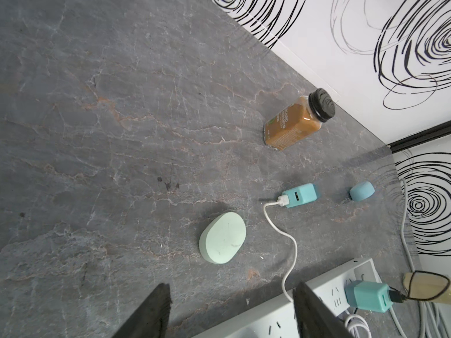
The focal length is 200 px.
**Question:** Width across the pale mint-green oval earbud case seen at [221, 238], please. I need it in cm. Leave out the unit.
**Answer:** 6.0

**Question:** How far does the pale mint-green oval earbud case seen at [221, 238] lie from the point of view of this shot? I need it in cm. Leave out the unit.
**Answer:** 21.3

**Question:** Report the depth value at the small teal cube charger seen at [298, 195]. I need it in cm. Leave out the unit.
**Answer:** 29.5

